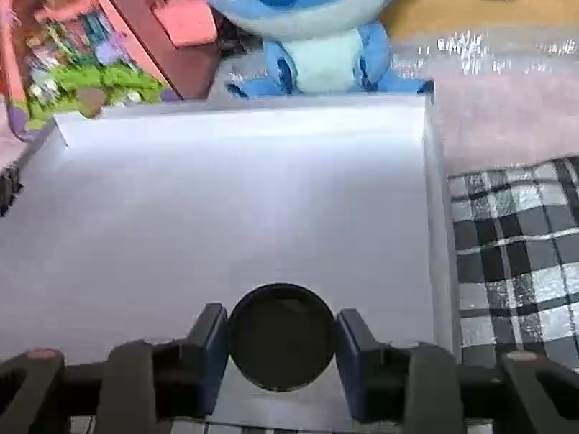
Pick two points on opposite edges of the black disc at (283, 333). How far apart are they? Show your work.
Real span ≈ 3.1 cm
Opposite edges: (283, 283), (283, 391)
Span in pixels = 391 - 283 = 108 px
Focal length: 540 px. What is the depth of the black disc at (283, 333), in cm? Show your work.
Depth = focal length · real span / span in pixels = 540 · 3.1 / 108 = 15.5 cm
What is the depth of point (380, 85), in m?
0.386
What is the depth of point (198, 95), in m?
0.434
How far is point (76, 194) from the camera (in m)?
0.370
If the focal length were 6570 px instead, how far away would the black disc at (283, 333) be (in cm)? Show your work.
Depth = focal length · real span / span in pixels = 6570 · 3.1 / 108 = 188.6 cm
